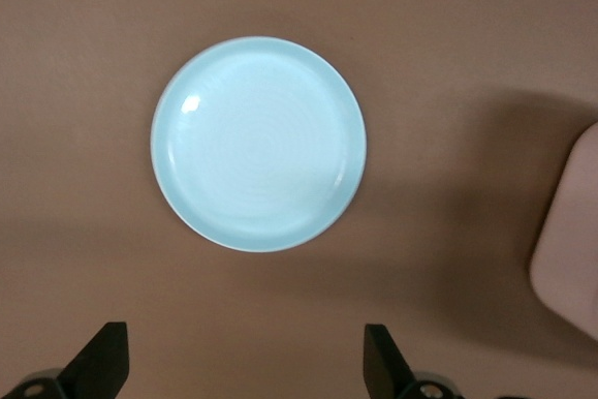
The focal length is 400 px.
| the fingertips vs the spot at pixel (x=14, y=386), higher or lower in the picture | higher |
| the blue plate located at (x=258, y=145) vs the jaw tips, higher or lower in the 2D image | higher |
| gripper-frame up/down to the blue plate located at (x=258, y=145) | up: 8.9 cm |
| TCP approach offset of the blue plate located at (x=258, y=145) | 20.8 cm |
